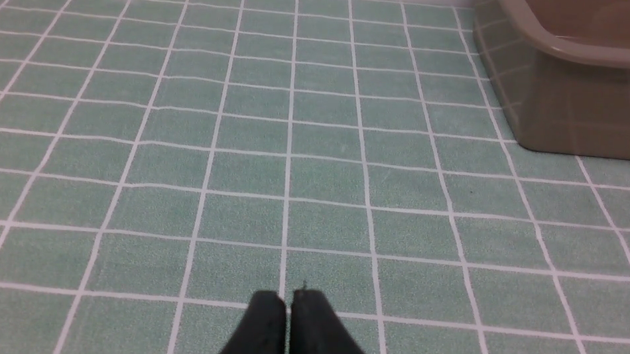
Q: how far away is the surface at (103, 99) from the camera in this shot
A: Around 39.9 cm
Q: Need depth of the surface at (536, 81) from the camera.
A: Around 38.0 cm
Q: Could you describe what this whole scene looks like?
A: A green surface covered with a grid of pale lines fills most of the view. A brown container with a rounded rim sits partly in view at the upper right, and the dark tips of a gripper poke in at the bottom edge.
Q: Camera-to-box at (593, 105) range?
A: Around 38.1 cm
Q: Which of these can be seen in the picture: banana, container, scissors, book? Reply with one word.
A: Container
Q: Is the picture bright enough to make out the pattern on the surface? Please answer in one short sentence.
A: Yes, the lighting is soft but the pattern is easy to make out.
